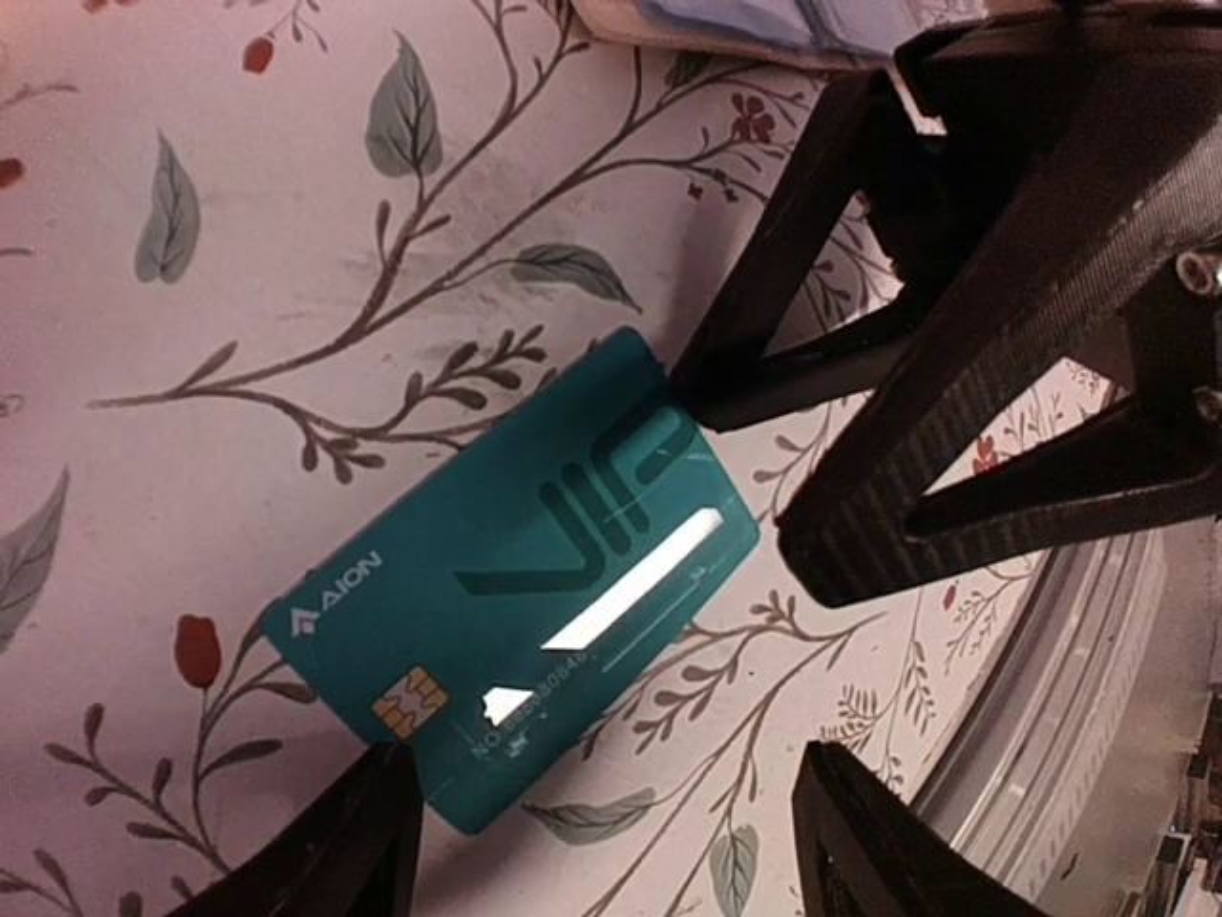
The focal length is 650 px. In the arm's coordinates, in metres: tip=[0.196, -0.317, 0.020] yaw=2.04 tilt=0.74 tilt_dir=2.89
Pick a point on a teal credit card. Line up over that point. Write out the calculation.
Teal credit card: pixel (499, 606)
Going straight down, the gripper lands at: (554, 743)
Offset right in the picture ≈ -0.010 m
Offset up in the picture ≈ 0.026 m
Picture right, in the arm's axes = (cos(yaw), sin(yaw)) = (cos(2.04), sin(2.04)) = (-0.452, 0.892)
Picture up, in the arm's axes = (-sin(yaw), cos(yaw)) = (-0.892, -0.452)
Move = offset right × picture right + offset up × picture up = -0.010 × (-0.452, 0.892) + 0.026 × (-0.892, -0.452) = (-0.019, -0.021) m
Goal = tip + move = (0.196, -0.317) + (-0.019, -0.021) = (0.177, -0.338) m
Distance to move = √((-0.019)² + (-0.021)²) = 0.028 m
Lined up already (within 0.02 m)? 0.028 ≥ 0.02, so no
